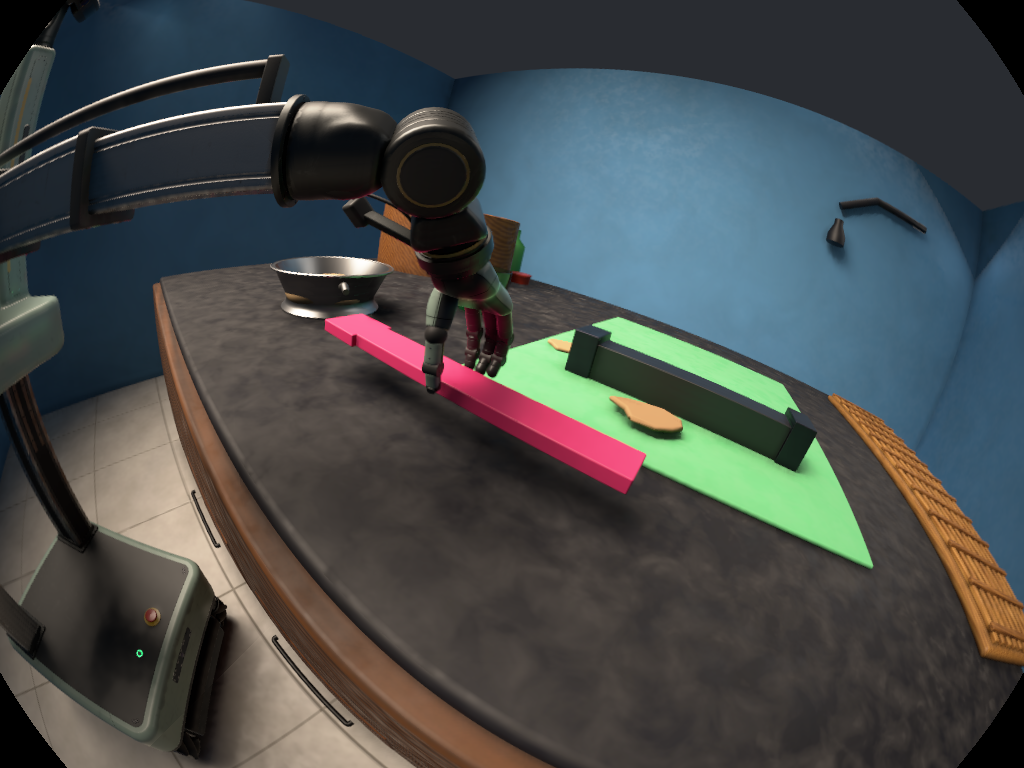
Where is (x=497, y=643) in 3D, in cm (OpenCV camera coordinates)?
(-1.0, 17.8, 19.7)

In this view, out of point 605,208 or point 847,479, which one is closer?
point 847,479

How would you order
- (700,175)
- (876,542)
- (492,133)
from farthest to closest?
(492,133), (700,175), (876,542)

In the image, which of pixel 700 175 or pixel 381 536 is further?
pixel 700 175

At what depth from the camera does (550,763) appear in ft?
0.410

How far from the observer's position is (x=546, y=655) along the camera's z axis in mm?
193

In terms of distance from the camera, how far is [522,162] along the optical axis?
227.9cm

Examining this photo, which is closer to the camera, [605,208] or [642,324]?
[642,324]

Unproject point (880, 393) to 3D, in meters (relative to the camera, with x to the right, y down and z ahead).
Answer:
(2.299, 0.059, 1.348)

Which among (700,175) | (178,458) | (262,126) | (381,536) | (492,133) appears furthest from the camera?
(492,133)

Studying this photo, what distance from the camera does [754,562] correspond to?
29.3cm

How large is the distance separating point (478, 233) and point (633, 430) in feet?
1.257

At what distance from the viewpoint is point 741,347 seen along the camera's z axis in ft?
6.056

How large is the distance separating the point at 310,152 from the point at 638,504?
0.435m

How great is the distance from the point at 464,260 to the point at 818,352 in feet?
7.533

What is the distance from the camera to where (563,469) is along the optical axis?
40.4 cm

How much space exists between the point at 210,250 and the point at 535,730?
2510 mm

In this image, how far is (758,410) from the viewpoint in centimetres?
51.2

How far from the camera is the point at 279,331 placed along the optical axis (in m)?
0.593

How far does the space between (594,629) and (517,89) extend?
312.4 centimetres

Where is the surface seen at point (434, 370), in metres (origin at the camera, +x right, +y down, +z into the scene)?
(-0.076, -0.013, 0.340)

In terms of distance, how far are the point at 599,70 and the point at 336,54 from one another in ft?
6.046

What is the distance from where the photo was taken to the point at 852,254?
4.238 feet
